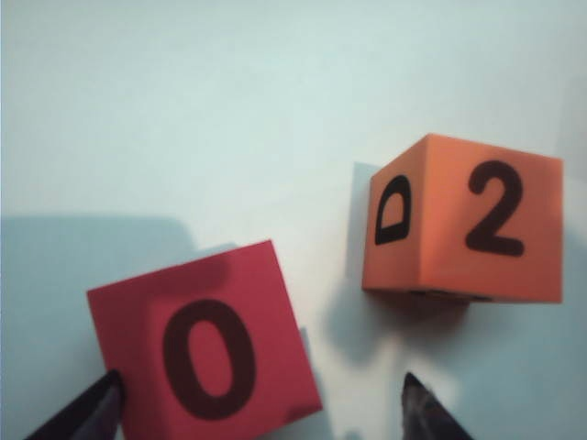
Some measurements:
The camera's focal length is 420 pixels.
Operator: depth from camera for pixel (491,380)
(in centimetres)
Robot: Around 18.1 centimetres.
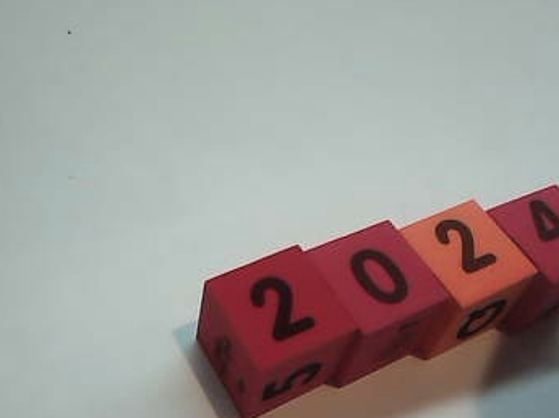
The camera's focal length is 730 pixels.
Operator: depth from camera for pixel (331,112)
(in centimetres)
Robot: Around 48.7 centimetres.
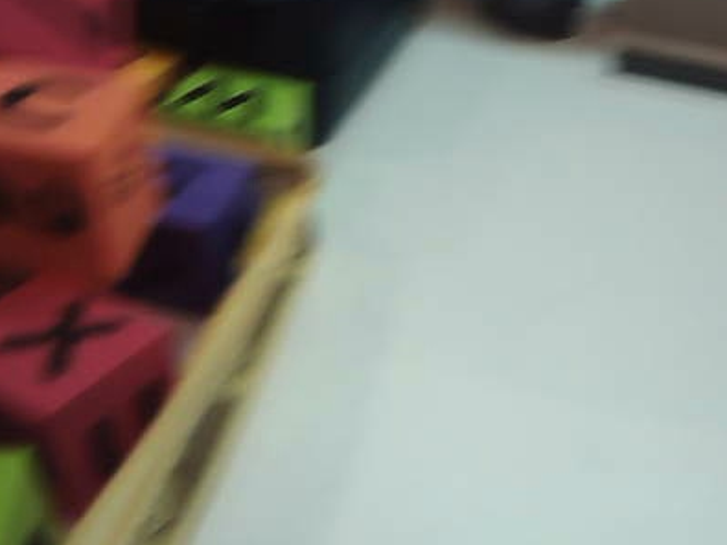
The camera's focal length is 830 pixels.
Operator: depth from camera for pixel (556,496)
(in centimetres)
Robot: Around 29.1 centimetres.
